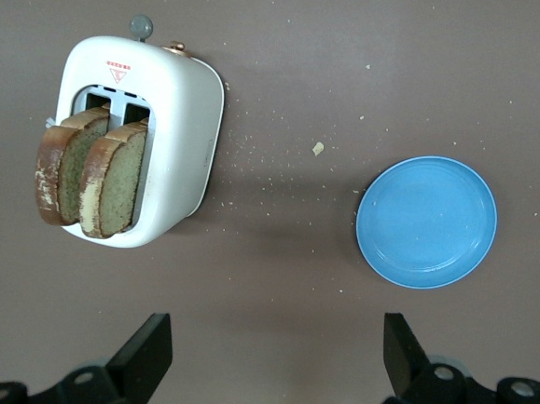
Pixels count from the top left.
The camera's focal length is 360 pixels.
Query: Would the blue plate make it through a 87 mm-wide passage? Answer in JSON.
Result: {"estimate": false}
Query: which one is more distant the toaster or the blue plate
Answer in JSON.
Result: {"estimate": "blue plate"}
